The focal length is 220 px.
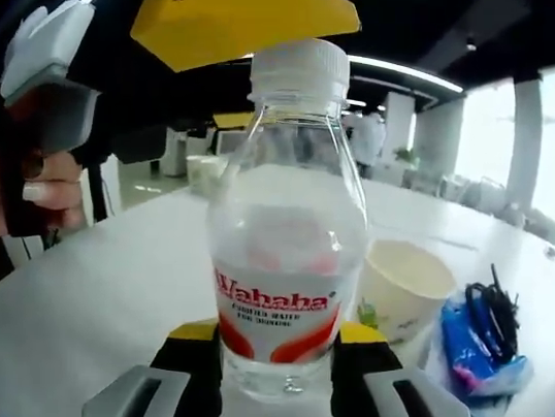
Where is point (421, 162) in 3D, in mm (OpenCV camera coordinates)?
(2127, -723, 2695)

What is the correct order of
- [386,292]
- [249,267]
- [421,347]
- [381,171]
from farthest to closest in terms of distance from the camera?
[381,171] → [421,347] → [386,292] → [249,267]

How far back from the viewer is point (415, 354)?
0.128 metres

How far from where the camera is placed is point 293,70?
0.181 ft

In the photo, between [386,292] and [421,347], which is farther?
[421,347]

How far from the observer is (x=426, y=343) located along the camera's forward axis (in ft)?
0.450

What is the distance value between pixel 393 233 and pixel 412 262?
10.35 inches

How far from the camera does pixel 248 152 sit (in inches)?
2.51

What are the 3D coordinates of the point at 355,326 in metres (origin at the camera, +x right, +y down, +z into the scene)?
(0.038, 0.056, 0.090)

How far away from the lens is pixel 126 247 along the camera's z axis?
24.1cm

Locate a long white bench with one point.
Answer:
(89, 305)

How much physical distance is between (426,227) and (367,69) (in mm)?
4766

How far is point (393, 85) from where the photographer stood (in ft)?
12.595

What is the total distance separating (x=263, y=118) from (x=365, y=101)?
227.42 inches

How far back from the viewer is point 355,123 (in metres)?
2.317

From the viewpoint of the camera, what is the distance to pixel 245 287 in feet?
0.201

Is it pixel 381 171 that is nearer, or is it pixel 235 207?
pixel 235 207

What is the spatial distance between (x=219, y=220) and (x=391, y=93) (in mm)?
5898
